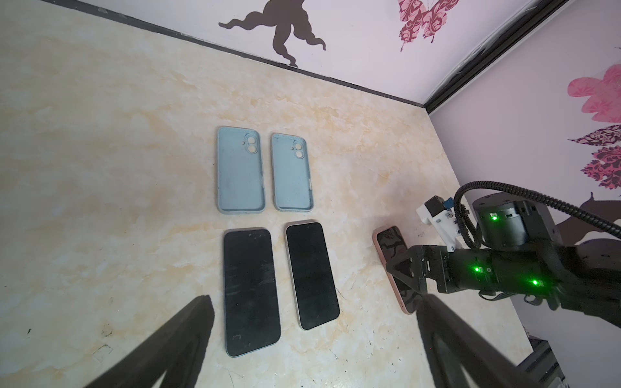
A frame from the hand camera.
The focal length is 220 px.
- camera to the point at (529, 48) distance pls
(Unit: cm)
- 60.0 centimetres
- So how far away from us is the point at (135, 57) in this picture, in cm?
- 37.2 centimetres
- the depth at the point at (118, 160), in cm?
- 30.0 centimetres
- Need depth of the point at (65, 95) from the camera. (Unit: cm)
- 30.3 centimetres
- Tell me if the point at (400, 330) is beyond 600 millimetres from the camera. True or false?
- False
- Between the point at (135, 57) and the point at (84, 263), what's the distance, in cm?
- 31.8 centimetres
